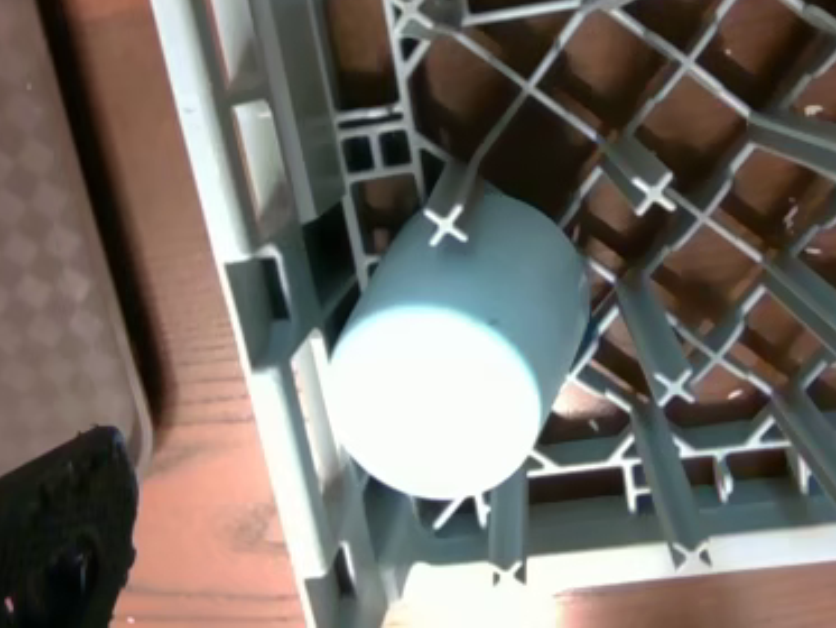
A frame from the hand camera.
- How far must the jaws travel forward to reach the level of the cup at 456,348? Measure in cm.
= 7.7
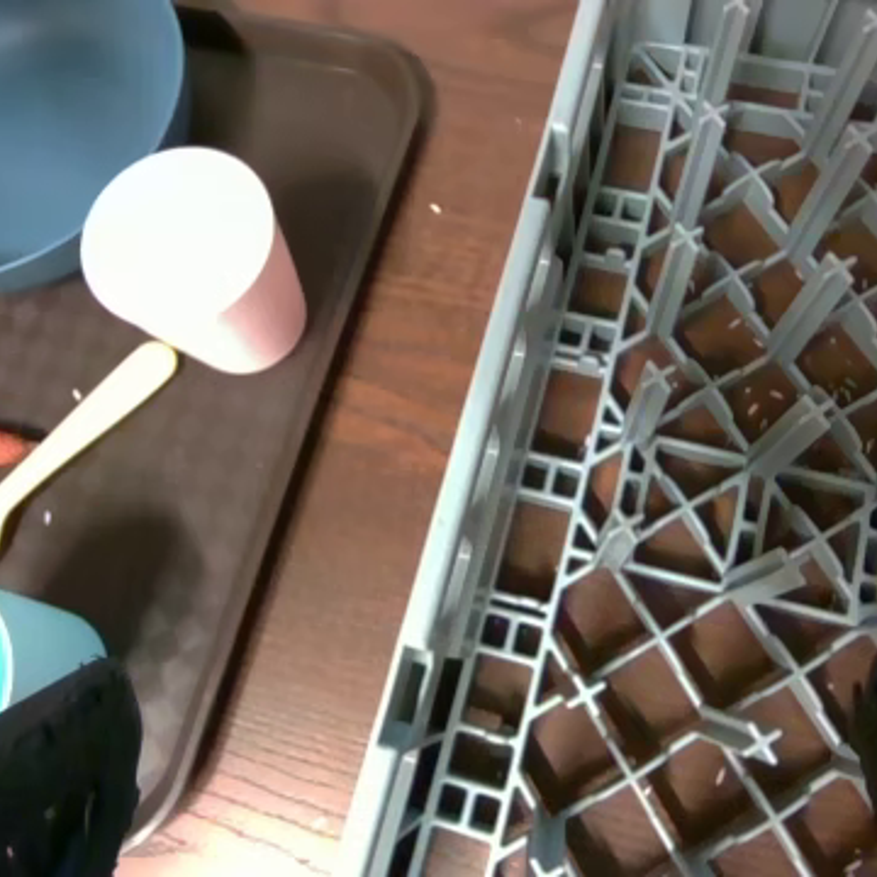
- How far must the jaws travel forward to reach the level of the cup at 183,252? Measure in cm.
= 23.6
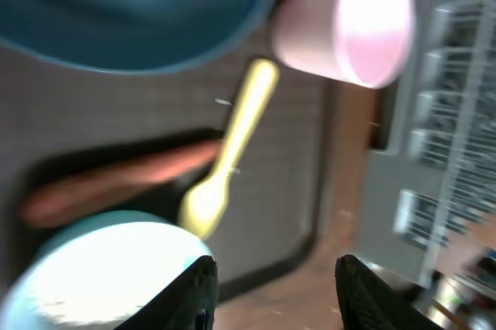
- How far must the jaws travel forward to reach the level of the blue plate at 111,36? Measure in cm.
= 11.6
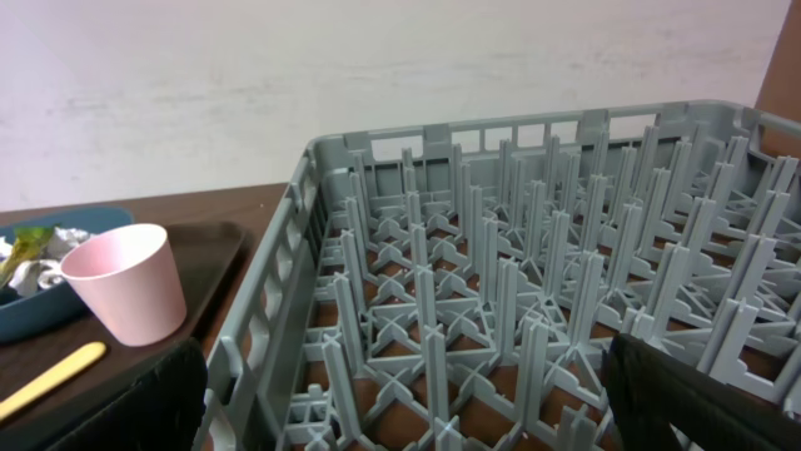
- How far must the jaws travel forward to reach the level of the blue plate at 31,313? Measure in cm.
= 20.6
